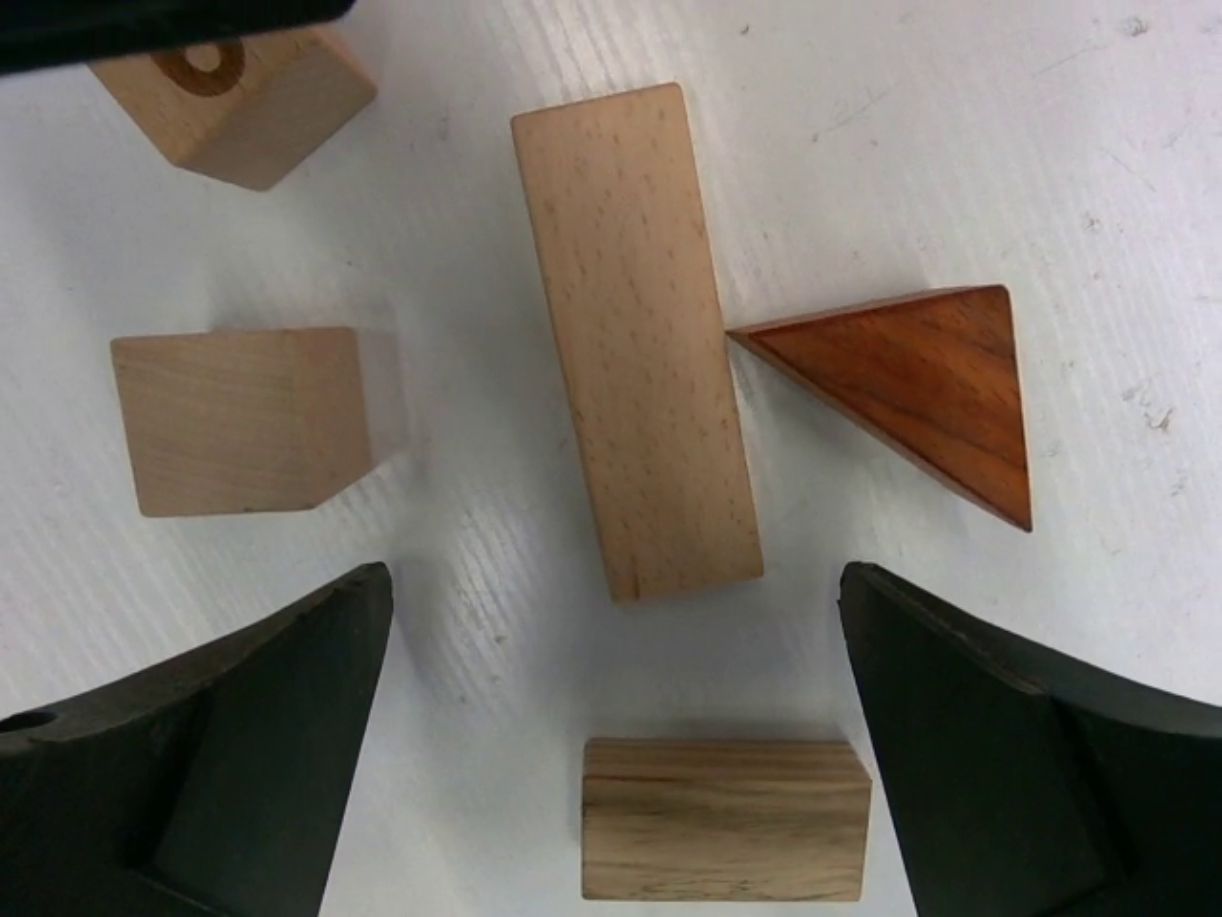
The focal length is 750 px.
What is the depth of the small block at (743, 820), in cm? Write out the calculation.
True size ~ 5.9 cm
Edges: (581, 819), (867, 822)
Size in pixels = sqrt((867 - 581)**2 + (822 - 819)**2) = 286 px
Depth = focal length * true size / size in pixels = 750 * 5.9 / 286 = 15.5 cm
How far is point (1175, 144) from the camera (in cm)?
14.2
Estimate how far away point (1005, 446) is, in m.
0.123
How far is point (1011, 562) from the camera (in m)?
0.158
